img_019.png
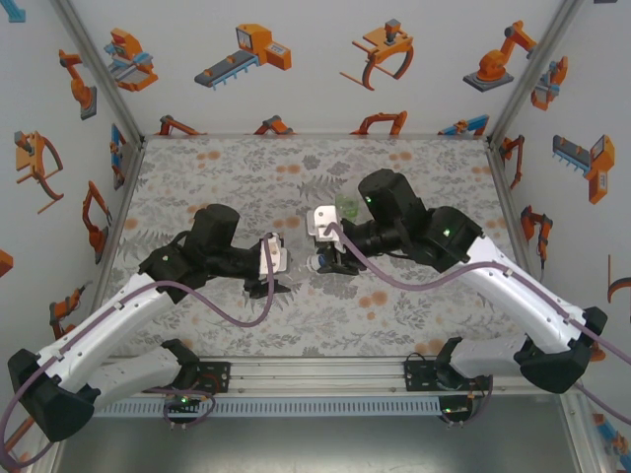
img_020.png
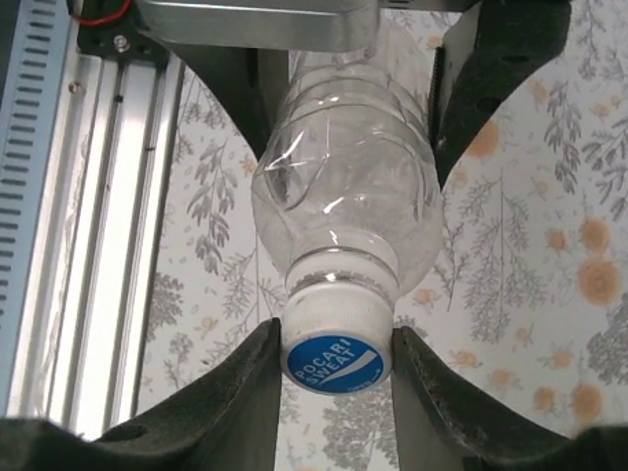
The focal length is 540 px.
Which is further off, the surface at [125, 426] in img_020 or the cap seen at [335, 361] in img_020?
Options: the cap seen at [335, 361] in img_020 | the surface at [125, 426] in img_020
the cap seen at [335, 361] in img_020
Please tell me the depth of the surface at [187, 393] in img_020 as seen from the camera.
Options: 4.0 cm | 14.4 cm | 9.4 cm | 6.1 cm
9.4 cm
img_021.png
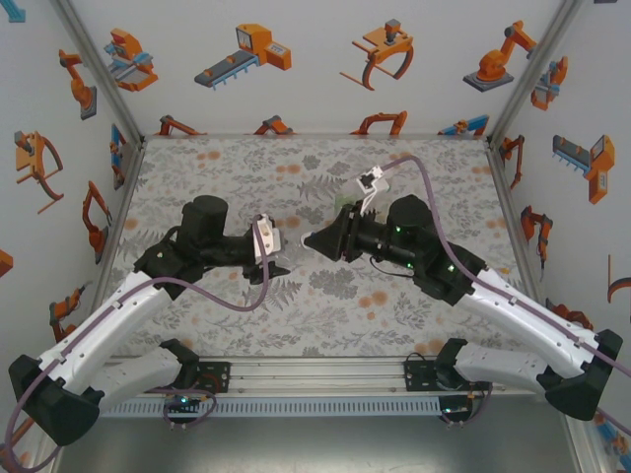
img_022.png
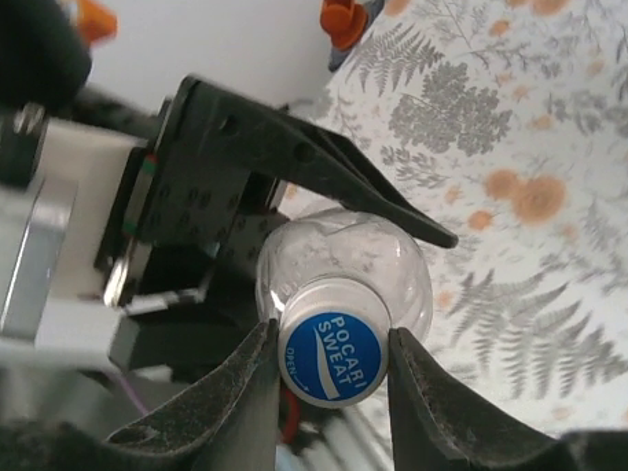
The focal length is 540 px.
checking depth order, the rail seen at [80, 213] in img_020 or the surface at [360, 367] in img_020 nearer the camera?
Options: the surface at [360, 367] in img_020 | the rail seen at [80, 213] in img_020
the surface at [360, 367] in img_020
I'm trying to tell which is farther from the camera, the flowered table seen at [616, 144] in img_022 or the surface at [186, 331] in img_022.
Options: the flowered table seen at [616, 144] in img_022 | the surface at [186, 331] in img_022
the flowered table seen at [616, 144] in img_022
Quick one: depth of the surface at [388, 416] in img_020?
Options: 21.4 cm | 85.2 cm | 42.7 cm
42.7 cm
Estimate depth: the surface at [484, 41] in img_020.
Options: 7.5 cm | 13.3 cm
13.3 cm
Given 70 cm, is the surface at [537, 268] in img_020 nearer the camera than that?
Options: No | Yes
Yes
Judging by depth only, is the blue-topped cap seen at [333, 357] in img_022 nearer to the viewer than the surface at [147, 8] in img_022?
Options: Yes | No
Yes
